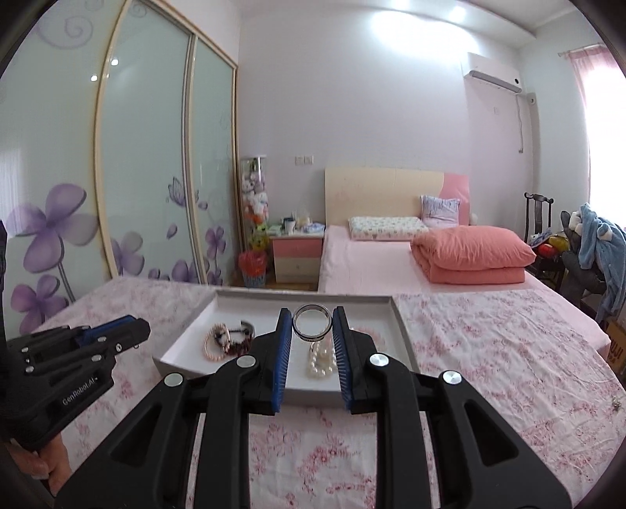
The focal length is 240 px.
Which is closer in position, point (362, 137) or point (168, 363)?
point (168, 363)

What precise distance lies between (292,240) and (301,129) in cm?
110.1

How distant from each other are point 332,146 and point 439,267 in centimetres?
159.0

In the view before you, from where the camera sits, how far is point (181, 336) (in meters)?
0.317

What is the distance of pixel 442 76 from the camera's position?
69.67 inches

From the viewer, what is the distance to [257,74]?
1.964 metres

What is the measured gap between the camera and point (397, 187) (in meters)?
2.151

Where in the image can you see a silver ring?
[312,322]

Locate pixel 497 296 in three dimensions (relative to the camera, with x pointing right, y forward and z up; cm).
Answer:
(41.4, 41.8, -9.6)

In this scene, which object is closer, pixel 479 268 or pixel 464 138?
pixel 479 268

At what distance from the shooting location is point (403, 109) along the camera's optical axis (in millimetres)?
1966

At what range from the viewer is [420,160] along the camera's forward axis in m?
2.110

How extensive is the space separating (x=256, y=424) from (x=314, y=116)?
7.930ft

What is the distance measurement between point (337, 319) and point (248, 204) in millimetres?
2244

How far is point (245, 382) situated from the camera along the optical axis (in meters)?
0.069

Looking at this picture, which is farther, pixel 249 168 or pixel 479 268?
pixel 249 168

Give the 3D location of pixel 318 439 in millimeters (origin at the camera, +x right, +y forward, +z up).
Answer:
(6, 188, -184)

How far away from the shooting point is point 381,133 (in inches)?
81.68
